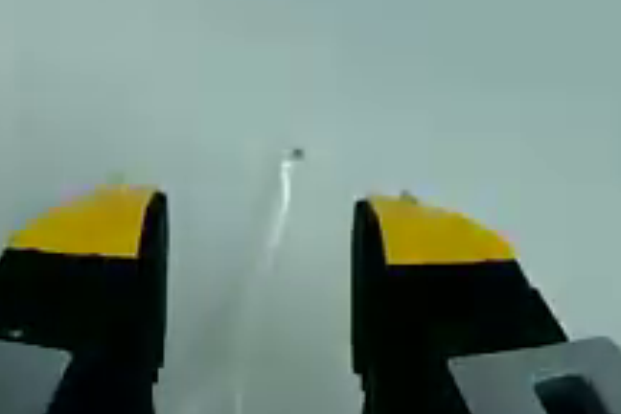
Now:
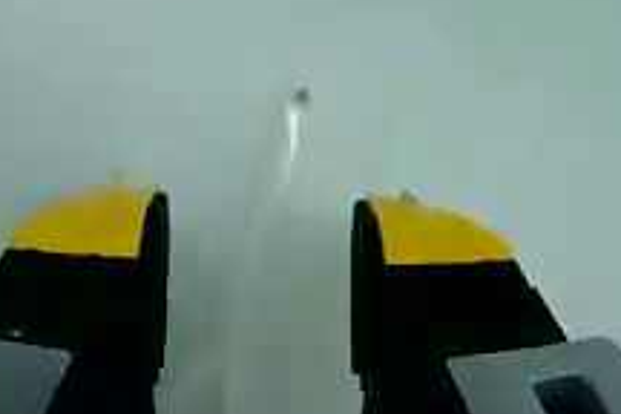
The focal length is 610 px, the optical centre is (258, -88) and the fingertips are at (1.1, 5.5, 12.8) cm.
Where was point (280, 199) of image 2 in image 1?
[277, 247]
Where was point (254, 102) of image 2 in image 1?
[254, 156]
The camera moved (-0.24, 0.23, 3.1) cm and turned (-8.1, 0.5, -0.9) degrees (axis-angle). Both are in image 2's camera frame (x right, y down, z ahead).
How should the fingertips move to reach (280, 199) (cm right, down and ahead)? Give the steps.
Match in image 1: (277, 247)
Lens distortion: too large to triangulate
Estimated depth ~ 13.7 cm
Right of the camera ~ 0.5 cm
Down from the camera ~ 7.0 cm
Offset = (right, down, depth) - fingertips = (0.5, 7.0, 13.7) - (1.1, 5.5, 12.8) = (-0.6, 1.5, 0.9) cm
Between the fingers? maybe
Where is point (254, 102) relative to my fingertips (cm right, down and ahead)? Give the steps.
Match in image 1: (254, 156)
Lens distortion: too large to triangulate
Estimated depth ~ 15.0 cm
Right of the camera = (x - centre x) * depth / focal length = (254 - 258) * 15.0 / 610 = -0.1 cm
Down from the camera = (y - centre y) * depth / focal length = (102 - (-88)) * 15.0 / 610 = 4.7 cm
Offset = (right, down, depth) - fingertips = (-0.1, 4.7, 15.0) - (1.1, 5.5, 12.8) = (-1.2, -0.8, 2.2) cm
Between the fingers? no
